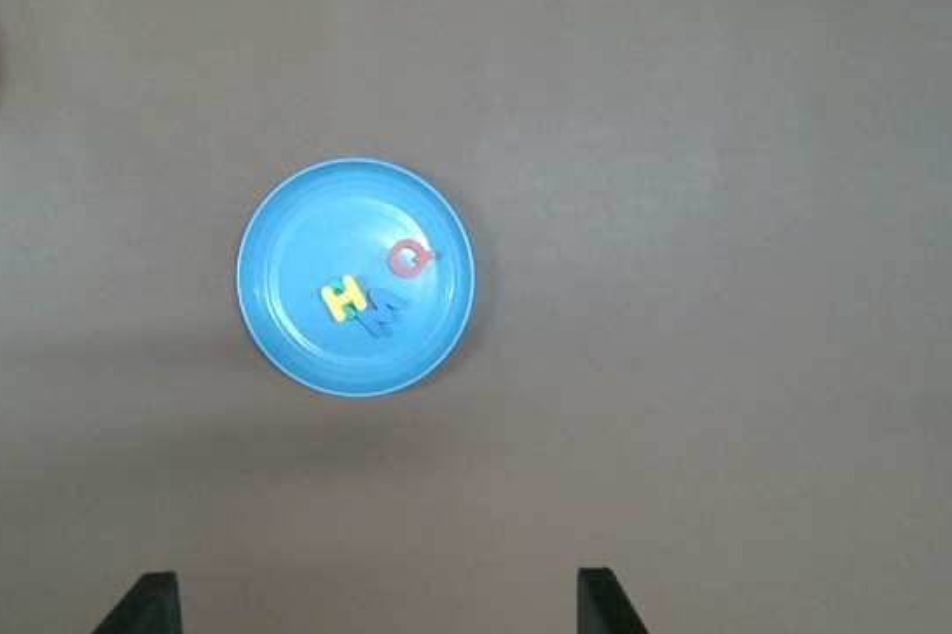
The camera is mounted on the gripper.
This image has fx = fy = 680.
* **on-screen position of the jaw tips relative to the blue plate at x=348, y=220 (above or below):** below
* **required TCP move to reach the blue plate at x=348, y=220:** left 50 millimetres, up 106 millimetres, forward 425 millimetres
